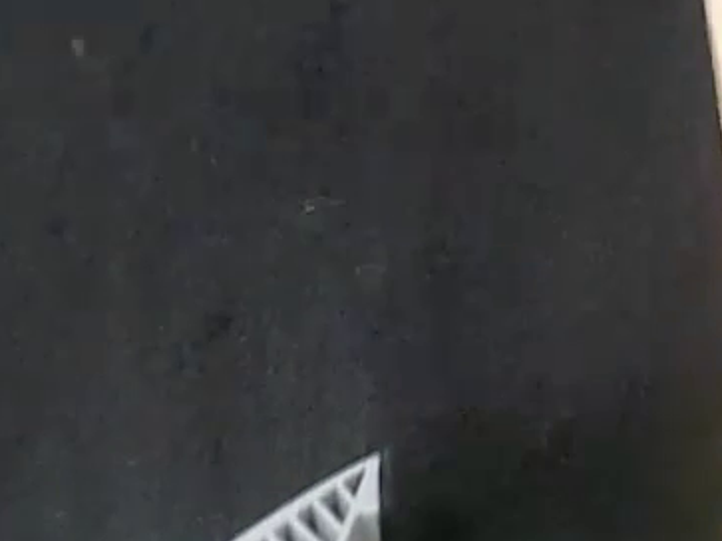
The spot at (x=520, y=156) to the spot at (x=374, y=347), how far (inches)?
approx. 1.5in
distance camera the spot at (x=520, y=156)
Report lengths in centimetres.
approx. 14.2cm
